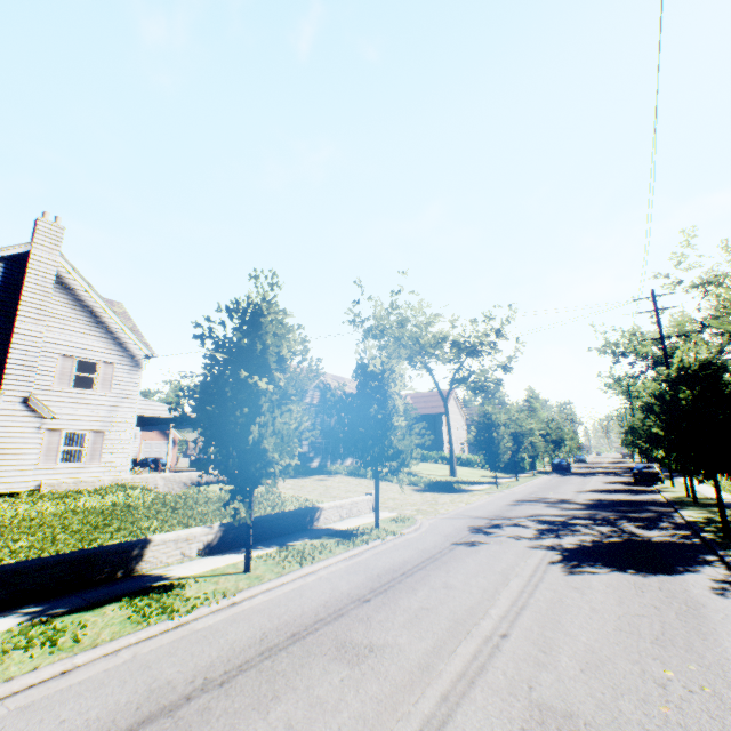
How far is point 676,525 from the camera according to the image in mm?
14188

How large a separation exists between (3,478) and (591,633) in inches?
800

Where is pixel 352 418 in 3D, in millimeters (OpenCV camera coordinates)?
(-469, 1898, 13062)

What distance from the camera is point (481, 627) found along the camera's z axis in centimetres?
621

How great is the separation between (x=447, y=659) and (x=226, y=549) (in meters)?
7.92

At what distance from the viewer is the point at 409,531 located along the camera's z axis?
13.6 m

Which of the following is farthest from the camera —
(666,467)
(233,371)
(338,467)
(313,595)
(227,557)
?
(666,467)

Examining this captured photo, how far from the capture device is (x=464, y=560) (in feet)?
32.9

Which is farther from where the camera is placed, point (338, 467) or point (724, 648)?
point (338, 467)

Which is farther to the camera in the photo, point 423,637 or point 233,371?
point 233,371

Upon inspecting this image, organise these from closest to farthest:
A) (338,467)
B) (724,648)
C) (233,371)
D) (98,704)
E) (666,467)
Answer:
(98,704), (724,648), (233,371), (338,467), (666,467)

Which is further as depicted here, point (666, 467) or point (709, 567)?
point (666, 467)

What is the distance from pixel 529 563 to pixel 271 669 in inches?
287

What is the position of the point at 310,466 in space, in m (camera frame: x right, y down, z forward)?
(-4.83, 8.81, 31.84)

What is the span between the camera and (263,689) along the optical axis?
4676 millimetres

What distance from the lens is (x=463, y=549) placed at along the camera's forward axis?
11078 millimetres

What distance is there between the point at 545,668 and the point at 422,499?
1763 cm

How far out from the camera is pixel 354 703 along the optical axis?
440 cm

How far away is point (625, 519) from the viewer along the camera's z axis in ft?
51.2

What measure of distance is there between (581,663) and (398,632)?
8.83 feet

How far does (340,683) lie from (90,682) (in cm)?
335

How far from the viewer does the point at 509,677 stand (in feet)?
15.9

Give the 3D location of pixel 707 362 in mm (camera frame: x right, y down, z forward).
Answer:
(12123, -101, 12953)
